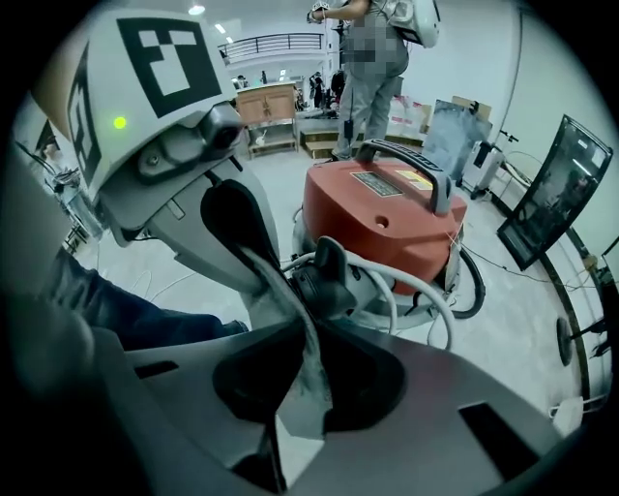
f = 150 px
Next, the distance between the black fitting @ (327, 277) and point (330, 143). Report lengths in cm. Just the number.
180.2
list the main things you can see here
Red machine with a handle, white device with black markers, gripper, hoses, wooden cabinet, people
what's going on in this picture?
A fisheye view over a gripper shows a red machine with a black handle on a pale floor, a white device with square black-and-white markers at left, and people in the room behind.
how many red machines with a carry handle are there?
One
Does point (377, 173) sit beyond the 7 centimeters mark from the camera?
yep
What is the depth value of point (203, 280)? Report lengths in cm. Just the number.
55.1
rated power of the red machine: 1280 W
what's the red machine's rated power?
1280 W
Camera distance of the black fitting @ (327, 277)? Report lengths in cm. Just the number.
12.6
